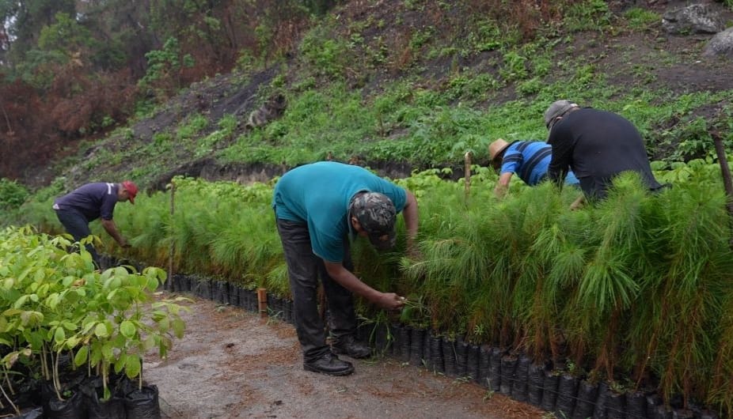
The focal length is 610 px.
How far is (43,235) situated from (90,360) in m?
1.49

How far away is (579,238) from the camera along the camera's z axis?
320 cm

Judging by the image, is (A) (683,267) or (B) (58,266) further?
(B) (58,266)

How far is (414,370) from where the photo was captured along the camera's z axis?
422 cm

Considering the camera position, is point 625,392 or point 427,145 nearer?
point 625,392

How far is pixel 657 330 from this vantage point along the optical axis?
2.87m

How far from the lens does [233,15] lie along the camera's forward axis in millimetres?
25000

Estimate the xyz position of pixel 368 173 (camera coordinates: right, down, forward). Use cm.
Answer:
(1, -24, 404)

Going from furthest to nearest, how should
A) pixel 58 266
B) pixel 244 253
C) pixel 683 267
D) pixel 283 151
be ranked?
pixel 283 151, pixel 244 253, pixel 58 266, pixel 683 267

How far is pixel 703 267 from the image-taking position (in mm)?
2705

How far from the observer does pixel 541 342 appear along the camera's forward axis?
3414 mm

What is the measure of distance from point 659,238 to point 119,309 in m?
2.71

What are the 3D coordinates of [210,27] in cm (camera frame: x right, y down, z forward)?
(-658, -771, 2566)

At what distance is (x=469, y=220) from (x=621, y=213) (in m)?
1.02

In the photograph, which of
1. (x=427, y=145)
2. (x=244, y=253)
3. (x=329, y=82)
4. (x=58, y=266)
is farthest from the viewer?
(x=329, y=82)

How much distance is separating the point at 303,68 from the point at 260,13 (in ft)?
19.0

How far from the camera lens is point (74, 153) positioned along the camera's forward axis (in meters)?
24.9

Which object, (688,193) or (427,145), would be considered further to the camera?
(427,145)

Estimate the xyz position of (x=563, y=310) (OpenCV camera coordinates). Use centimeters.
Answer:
(107, 54, 328)

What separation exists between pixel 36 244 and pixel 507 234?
315 centimetres

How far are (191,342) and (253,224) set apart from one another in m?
1.30

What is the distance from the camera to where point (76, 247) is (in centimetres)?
767

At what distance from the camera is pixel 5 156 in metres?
25.4
